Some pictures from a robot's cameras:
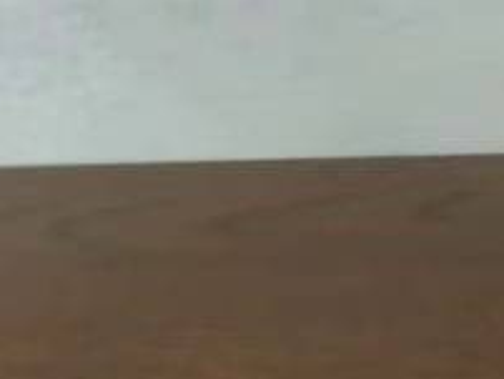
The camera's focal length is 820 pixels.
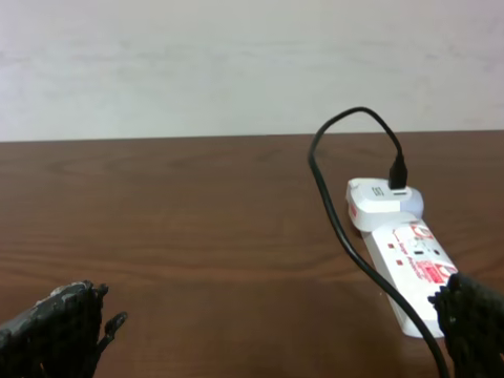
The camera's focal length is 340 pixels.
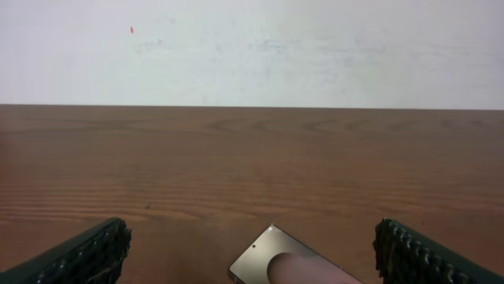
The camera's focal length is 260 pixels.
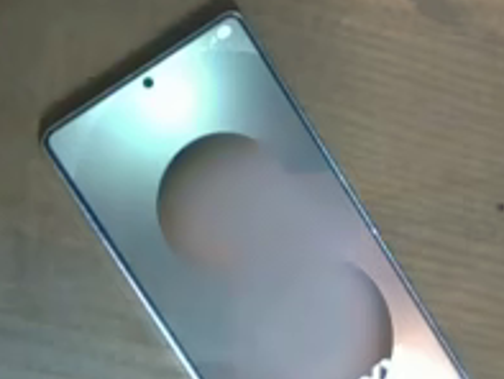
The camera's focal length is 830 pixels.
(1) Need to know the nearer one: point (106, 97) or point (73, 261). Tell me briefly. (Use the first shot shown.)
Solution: Looks like point (73, 261).
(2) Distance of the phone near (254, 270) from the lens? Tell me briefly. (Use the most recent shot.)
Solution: Roughly 273 millimetres from the viewpoint.
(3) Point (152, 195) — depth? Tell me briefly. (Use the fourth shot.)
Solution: Estimated at 261 millimetres.
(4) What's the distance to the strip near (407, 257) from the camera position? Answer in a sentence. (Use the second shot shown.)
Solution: The strip near (407, 257) sits about 300 millimetres away.
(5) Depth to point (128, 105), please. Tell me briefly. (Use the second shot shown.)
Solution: Depth: 573 millimetres.
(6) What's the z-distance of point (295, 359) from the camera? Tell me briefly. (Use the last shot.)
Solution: Roughly 278 millimetres.
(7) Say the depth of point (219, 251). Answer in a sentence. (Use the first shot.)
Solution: The depth is 503 millimetres.
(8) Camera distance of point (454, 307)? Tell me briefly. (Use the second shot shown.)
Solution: Approximately 81 millimetres.
